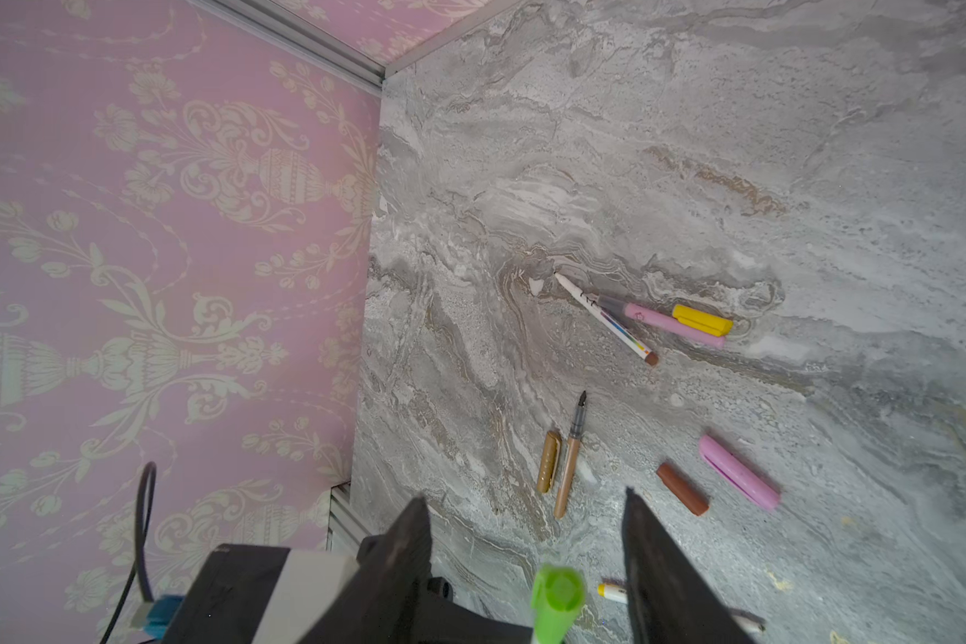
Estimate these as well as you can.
Adding atmospheric haze in post, where far objects fade toward gray, which of the green cap at (550,587) or the yellow cap at (697,319) would fade more toward gray?
(A) the green cap (B) the yellow cap
Answer: B
In a nearest-first ordering of the yellow cap at (697,319) and the green cap at (550,587) by distance from the camera, would placing the green cap at (550,587) second be wrong or correct?
(A) wrong (B) correct
Answer: A
Suppose someone at the camera is told the green cap at (550,587) is rightward of the yellow cap at (697,319). Were they told the truth?
(A) yes (B) no
Answer: B
Measuring the yellow cap at (697,319)'s sideways offset from the gripper along the camera's right-to-left axis, is it negative or positive?
(A) positive (B) negative
Answer: B
